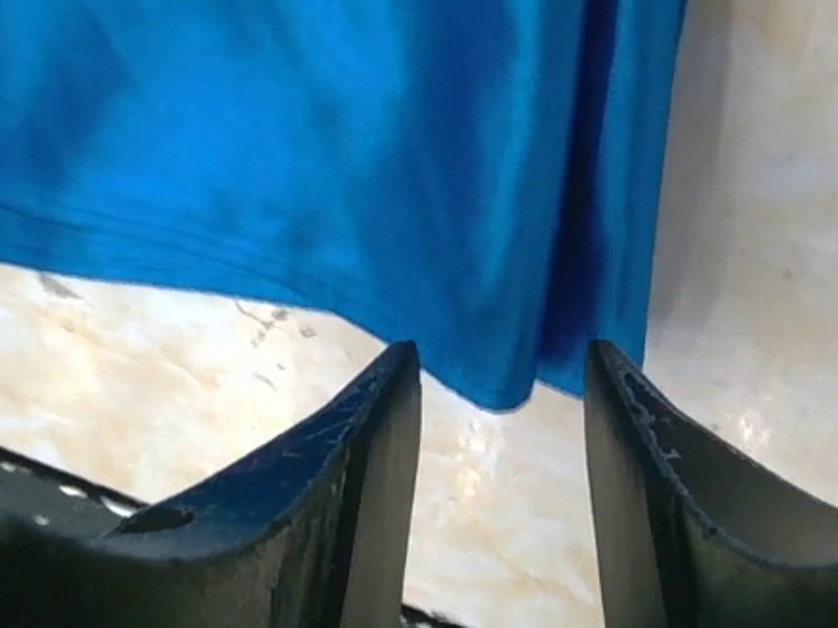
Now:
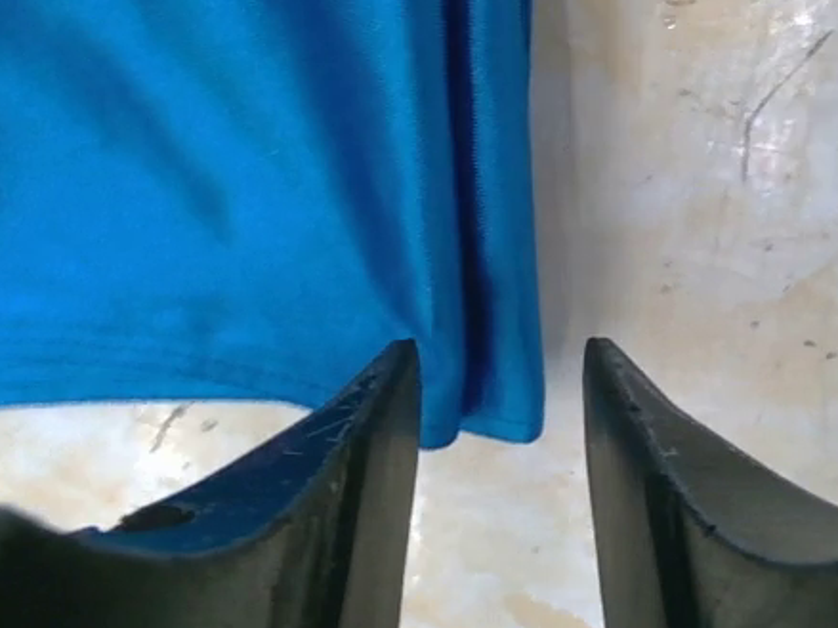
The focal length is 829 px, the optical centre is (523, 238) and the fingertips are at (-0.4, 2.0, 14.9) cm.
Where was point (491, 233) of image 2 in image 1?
[605, 196]
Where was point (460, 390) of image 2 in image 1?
[536, 352]
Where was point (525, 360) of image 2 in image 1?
[621, 325]
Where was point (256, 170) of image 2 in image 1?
[377, 96]
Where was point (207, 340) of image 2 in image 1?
[304, 256]
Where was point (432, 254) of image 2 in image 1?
[521, 222]
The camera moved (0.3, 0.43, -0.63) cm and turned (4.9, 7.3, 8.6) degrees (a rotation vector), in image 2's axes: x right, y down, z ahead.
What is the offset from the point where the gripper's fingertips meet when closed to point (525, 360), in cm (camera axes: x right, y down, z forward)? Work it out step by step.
Match in image 1: (621, 325)
Lens distortion: small
With the camera's turn undone = (621, 325) rotated by (-4.9, -7.3, -8.6) degrees = (533, 388)
Disparity in y = 388 − 360 = 28 px
Pixels from centre = 388 − 238 = 150 px
Depth = (focal length × move down − pixels from centre × move ahead) / disparity = (829 × 0.43 − 150 × (-0.63)) / 28 = (356.47 − (-94.5)) / 28 = 450.97 / 28 = 16.1 cm
Right of the camera = (x − centre x) × depth / focal length = (525 − 523) × 16.1 / 829 = 0.0 cm
Down from the camera = (y − centre y) × depth / focal length = (360 − 238) × 16.1 / 829 = 2.4 cm
Offset = (right, down, depth) − fingertips = (0.0, 2.4, 16.1) − (-0.4, 2.0, 14.9) = (0.4, 0.4, 1.2) cm
Is that point where the fingertips would close? maybe
